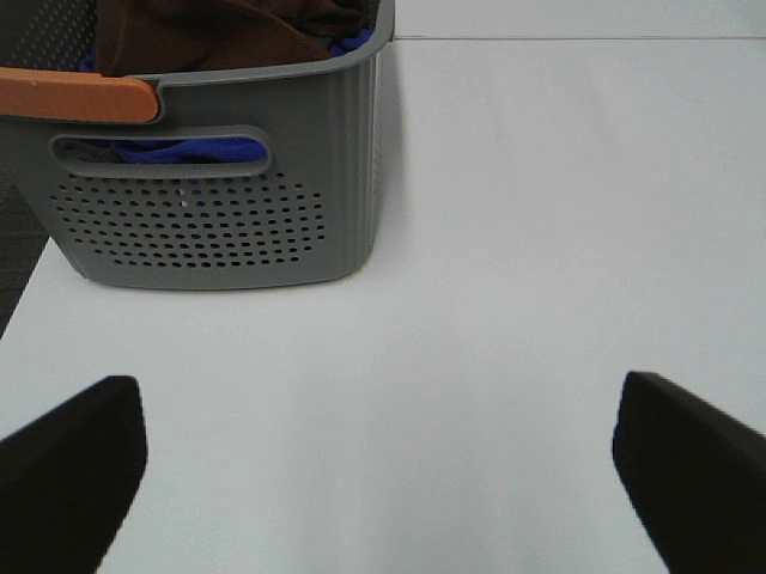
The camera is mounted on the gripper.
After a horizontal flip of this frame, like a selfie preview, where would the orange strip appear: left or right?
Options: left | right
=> right
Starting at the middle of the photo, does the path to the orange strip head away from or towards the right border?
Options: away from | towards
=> away from
